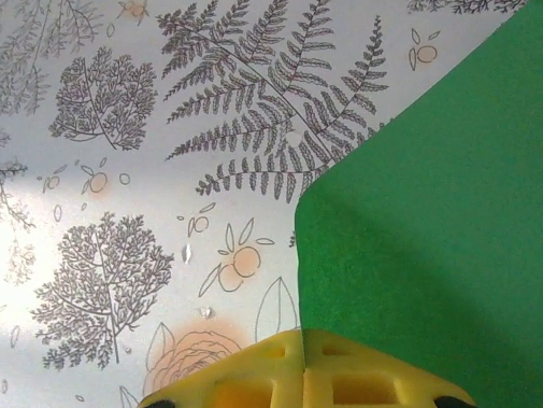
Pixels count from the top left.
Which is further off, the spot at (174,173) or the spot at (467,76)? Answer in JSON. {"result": "spot at (174,173)"}
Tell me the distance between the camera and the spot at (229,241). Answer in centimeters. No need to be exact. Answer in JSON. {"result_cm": 15}
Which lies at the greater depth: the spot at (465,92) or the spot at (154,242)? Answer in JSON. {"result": "spot at (154,242)"}
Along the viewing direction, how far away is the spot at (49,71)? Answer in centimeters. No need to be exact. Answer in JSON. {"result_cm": 23}
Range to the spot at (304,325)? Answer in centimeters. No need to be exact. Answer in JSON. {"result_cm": 13}
